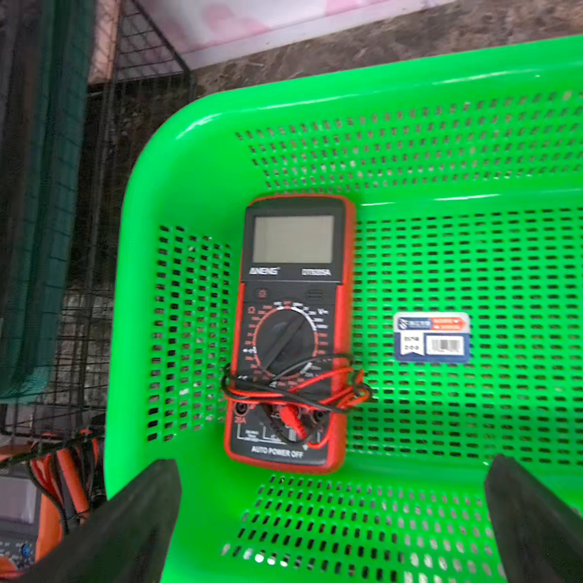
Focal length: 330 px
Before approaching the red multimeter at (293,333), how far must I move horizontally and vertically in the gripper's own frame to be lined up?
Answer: left: 2.7 centimetres, down: 3.8 centimetres
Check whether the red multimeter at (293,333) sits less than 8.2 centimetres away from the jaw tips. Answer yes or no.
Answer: no
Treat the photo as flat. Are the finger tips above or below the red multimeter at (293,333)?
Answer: below
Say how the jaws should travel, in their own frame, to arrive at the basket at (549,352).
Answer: right: 15.2 centimetres, down: 5.0 centimetres, forward: 12.7 centimetres
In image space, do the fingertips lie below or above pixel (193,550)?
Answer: above
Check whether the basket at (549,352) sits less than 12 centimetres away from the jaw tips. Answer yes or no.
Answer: no
